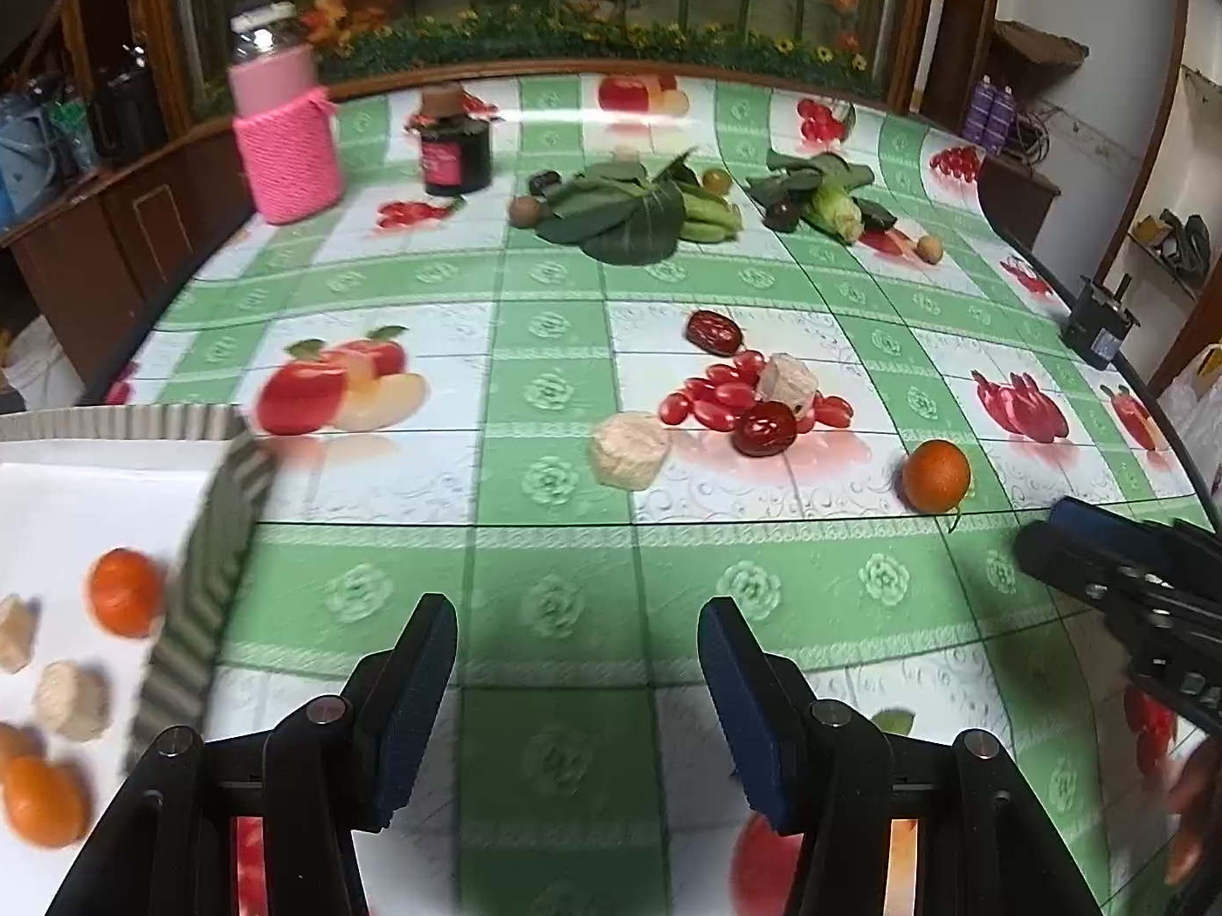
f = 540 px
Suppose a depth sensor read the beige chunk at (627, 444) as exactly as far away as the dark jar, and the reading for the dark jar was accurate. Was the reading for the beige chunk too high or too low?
Too high
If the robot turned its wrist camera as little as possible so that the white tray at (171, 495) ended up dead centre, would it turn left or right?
Left
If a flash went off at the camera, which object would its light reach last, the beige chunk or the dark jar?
The dark jar
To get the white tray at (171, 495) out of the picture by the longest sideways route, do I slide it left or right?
Right
